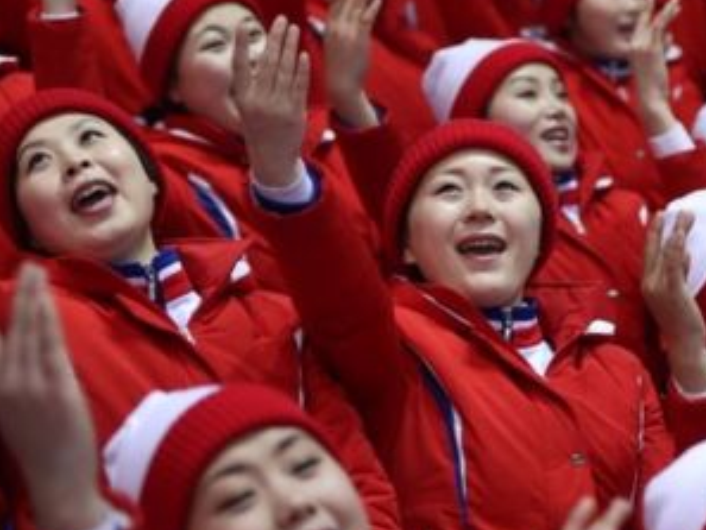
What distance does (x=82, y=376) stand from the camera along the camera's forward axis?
2416mm

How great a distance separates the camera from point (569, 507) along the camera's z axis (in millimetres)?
2467

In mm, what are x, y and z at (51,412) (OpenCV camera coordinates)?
(-278, 136, 1806)

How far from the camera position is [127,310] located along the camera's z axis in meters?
2.51

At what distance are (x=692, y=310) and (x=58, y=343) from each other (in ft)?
3.27

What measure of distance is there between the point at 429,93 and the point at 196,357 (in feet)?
3.97

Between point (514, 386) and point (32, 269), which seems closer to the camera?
point (32, 269)

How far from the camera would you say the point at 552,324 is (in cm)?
278

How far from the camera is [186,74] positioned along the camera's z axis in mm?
3233

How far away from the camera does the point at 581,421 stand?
8.49ft

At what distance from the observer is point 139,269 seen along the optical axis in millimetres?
2622

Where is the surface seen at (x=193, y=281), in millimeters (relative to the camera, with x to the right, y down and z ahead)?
(-217, 23, 2659)

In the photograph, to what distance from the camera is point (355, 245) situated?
2422 mm

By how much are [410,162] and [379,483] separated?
61 cm

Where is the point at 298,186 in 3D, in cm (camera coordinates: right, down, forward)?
(-7, -10, 240)

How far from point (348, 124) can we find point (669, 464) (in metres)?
0.89

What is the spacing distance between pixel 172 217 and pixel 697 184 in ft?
3.21

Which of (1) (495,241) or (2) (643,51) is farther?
(2) (643,51)

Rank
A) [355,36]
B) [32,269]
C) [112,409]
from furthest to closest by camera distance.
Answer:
[355,36], [112,409], [32,269]

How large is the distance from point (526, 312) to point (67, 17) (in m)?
0.90

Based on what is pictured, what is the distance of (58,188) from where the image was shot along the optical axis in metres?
2.61

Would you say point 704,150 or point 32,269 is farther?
point 704,150

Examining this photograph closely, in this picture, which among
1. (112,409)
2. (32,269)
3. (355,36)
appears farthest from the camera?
(355,36)
